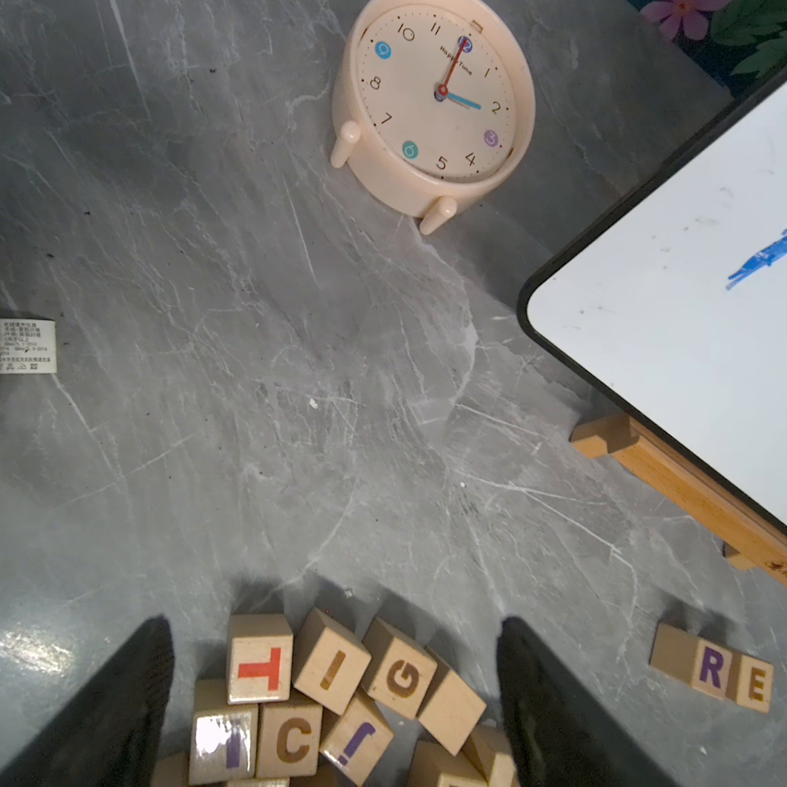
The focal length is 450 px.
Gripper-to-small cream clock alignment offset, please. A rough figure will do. right by 5 centimeters, up by 11 centimeters
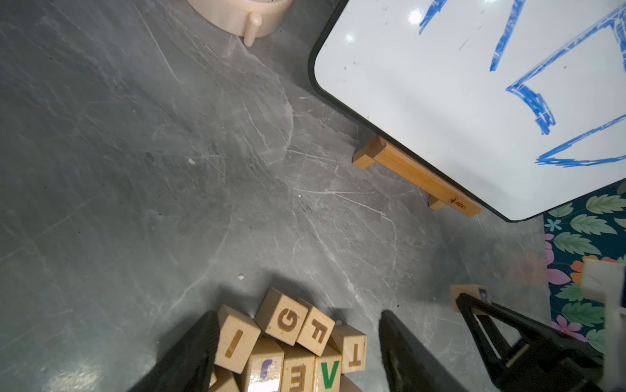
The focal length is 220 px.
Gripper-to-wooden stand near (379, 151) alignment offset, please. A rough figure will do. right by 8 centimeters, up by 3 centimeters
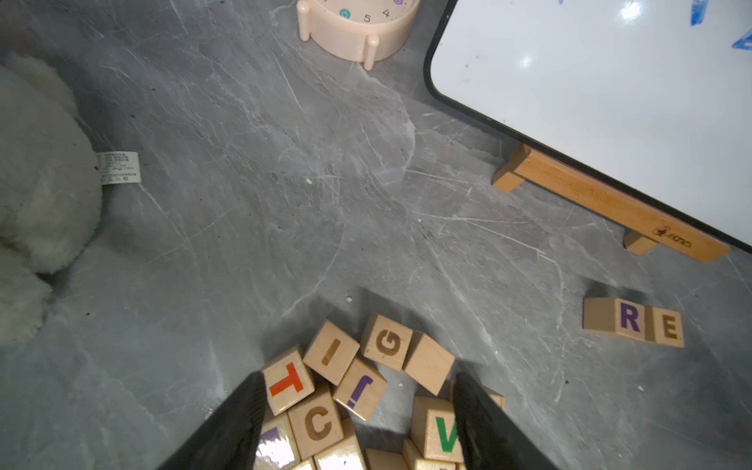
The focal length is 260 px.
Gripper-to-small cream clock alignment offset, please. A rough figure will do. left by 0 centimeters, up by 14 centimeters
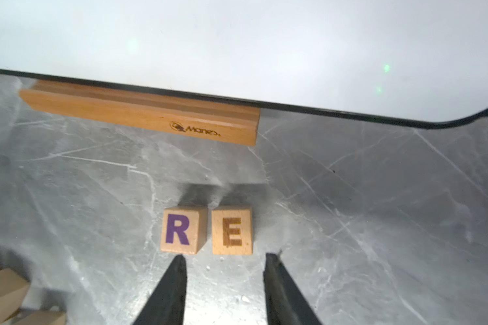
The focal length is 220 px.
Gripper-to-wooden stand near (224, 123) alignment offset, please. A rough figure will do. right by 0 centimeters, up by 3 centimeters
